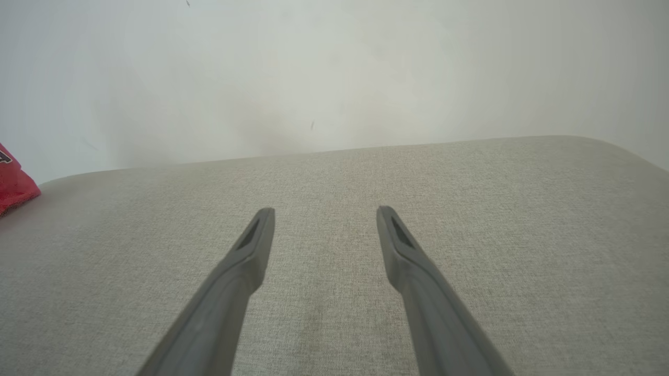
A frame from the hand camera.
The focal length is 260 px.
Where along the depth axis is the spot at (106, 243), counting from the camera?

About 25.2 centimeters from the camera.

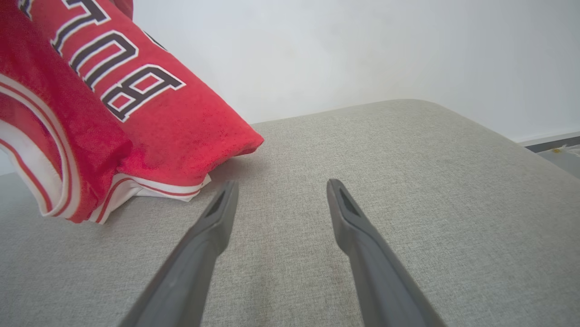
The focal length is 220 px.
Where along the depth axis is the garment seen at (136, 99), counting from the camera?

About 18.2 centimeters from the camera.

